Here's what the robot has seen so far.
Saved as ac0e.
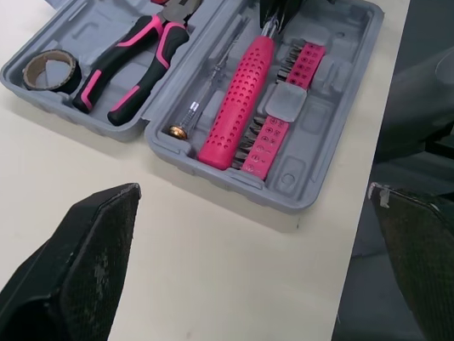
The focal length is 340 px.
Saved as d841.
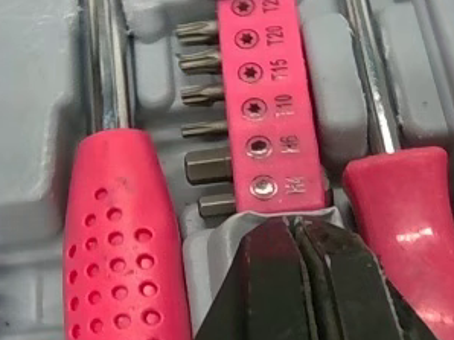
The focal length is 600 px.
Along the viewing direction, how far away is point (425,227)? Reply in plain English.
It's roughly 9.6 centimeters from the lens.

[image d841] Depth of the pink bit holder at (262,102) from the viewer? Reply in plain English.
I'd say 10.8 centimeters.

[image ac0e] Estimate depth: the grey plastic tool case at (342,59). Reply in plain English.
Looks like 25.7 centimeters.

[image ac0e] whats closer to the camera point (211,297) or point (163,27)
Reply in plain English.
Point (211,297), I think.

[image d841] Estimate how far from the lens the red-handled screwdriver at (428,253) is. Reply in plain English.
9.4 centimeters.

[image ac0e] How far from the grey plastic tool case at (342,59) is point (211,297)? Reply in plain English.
About 19.8 centimeters apart.

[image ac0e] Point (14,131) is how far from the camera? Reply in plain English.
23.9 centimeters from the camera.

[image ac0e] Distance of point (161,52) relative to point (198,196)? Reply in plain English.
They're about 11.6 centimeters apart.

